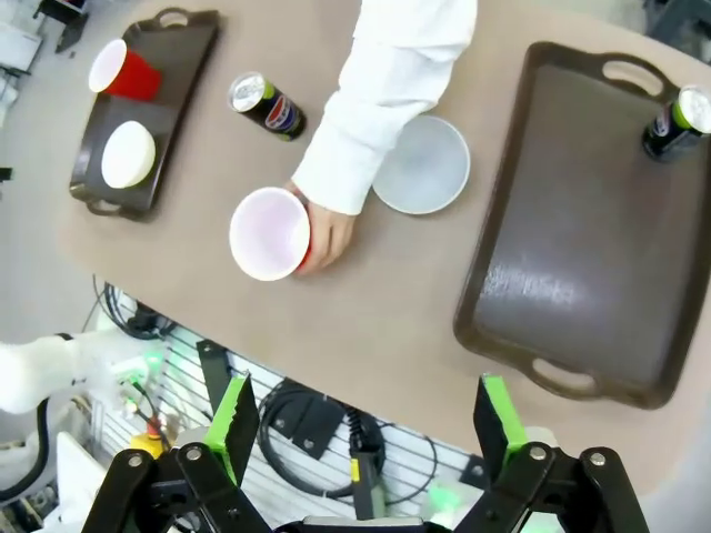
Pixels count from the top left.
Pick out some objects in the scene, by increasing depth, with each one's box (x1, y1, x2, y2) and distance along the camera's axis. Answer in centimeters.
1. black soda can: [642, 86, 711, 161]; 27.2 cm
2. brown serving tray: [454, 42, 711, 409]; 40.2 cm
3. black soda can: [228, 72, 307, 141]; 41.9 cm
4. white bowl: [373, 115, 471, 214]; 46.0 cm
5. white bowl: [101, 121, 156, 189]; 56.3 cm
6. brown serving tray: [69, 8, 220, 220]; 61.5 cm

